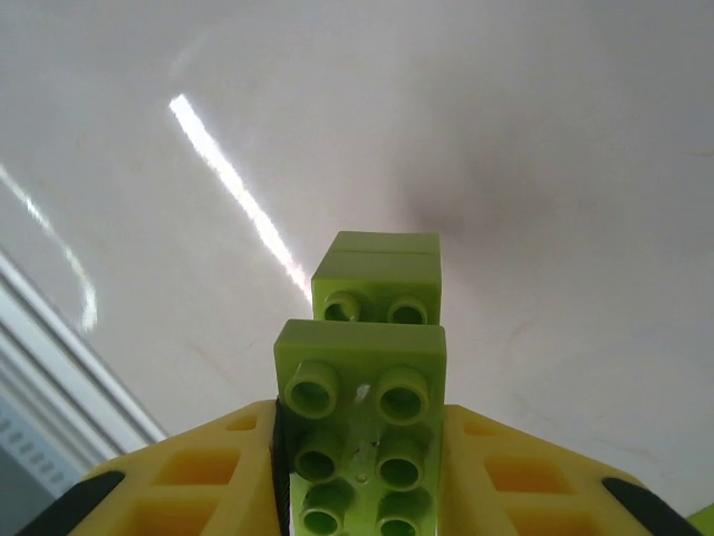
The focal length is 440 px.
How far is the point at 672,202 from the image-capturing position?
19.4 cm

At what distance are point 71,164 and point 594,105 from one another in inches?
10.10

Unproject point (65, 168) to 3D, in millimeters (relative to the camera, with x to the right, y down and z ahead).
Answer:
(-155, -53, 232)

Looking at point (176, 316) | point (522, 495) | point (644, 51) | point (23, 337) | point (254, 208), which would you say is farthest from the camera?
point (23, 337)

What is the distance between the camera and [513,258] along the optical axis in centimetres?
21.5

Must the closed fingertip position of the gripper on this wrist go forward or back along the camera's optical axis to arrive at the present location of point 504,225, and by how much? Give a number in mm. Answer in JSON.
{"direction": "forward", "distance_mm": 115}

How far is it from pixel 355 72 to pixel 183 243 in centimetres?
12.8

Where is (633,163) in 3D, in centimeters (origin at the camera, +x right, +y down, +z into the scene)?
(12.2, -4.6, 19.1)

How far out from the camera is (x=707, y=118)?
0.18m

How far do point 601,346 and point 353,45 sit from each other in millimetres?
192

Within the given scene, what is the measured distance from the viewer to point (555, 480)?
6.4cm

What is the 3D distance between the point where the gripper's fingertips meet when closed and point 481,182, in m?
0.14

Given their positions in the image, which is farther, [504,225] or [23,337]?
[23,337]

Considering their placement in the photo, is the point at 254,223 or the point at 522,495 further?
the point at 254,223

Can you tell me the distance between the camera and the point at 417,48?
7.33 inches

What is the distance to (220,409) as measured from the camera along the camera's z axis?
0.924ft

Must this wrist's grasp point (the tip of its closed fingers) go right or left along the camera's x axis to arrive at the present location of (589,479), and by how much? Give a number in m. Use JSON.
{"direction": "right", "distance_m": 0.032}

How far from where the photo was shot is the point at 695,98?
0.18 meters

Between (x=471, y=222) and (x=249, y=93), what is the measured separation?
0.12 m

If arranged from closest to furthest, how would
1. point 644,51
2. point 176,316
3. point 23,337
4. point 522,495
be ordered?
point 522,495 < point 644,51 < point 176,316 < point 23,337

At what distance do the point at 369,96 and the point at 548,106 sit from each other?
77mm

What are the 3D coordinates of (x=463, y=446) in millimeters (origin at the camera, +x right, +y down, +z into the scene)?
(18, 29, 72)

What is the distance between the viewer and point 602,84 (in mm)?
181

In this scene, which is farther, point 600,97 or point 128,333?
point 128,333

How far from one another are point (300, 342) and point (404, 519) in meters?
0.04

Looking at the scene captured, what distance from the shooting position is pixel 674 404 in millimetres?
233

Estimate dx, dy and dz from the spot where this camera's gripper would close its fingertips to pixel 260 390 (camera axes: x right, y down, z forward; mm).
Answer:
(-60, 42, 177)
